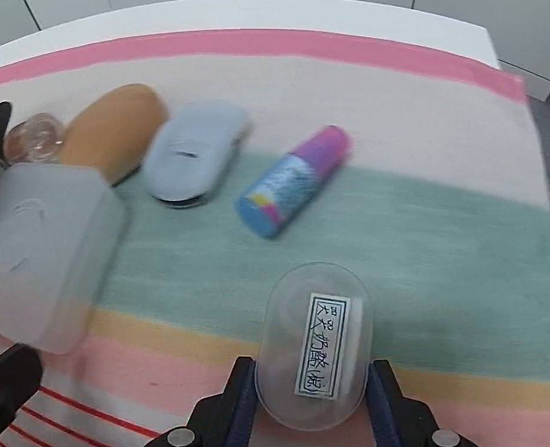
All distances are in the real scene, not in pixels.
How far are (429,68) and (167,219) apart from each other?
0.571 ft

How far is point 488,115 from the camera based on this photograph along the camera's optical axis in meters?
0.175

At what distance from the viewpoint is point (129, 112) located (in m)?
0.172

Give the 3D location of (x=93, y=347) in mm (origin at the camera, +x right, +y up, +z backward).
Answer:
(-77, -49, -133)

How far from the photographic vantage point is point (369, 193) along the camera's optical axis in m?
0.155

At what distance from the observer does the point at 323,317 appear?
0.119 metres

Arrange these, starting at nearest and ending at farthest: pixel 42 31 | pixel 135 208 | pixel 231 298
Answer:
pixel 231 298 < pixel 135 208 < pixel 42 31

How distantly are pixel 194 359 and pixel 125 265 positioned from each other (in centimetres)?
5.3

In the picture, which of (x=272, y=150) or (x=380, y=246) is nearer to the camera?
(x=380, y=246)

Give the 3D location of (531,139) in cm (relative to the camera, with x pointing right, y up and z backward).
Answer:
(14.2, 5.3, -16.6)

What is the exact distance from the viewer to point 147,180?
6.28 inches

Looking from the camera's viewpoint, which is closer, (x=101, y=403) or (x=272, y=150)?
(x=101, y=403)

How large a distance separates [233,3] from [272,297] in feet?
0.795

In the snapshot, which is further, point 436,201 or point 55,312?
point 436,201

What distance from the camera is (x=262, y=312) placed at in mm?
134

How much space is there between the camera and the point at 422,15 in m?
0.232

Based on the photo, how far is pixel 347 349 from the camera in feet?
0.368

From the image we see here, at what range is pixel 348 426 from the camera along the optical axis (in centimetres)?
11.0

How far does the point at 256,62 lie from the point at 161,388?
18.3cm

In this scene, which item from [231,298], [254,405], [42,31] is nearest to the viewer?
[254,405]

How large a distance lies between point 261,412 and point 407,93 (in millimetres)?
175

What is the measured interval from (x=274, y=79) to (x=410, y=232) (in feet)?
0.381

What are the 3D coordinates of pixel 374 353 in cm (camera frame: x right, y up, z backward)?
(3.6, -4.7, -12.2)
